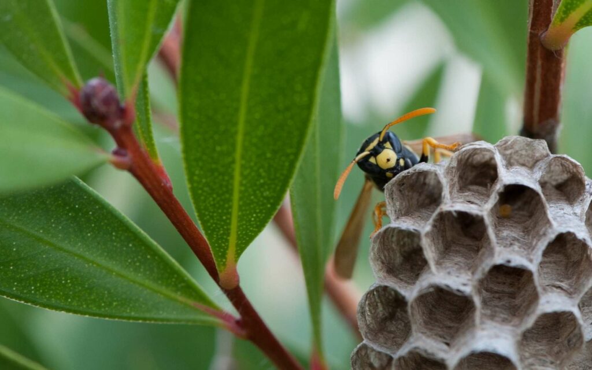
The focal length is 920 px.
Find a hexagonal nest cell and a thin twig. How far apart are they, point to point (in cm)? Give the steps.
Hexagonal nest cell: at (520, 218), depth ≈ 7.9 cm
Thin twig: at (281, 218), depth ≈ 10.3 cm
Gap across the image ≈ 2.1 cm
Depth gap = 10.3 - 7.9 = 2.4 cm
Total distance = √(gap across the image² + depth gap²) = √(2.1² + 2.4²) = 3.2 cm
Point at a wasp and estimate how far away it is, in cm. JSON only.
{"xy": [377, 175], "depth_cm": 8.4}
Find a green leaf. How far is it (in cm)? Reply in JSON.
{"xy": [318, 191], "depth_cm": 8.0}
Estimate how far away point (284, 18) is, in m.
0.06
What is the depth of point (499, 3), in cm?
9.1
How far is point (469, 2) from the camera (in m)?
0.09
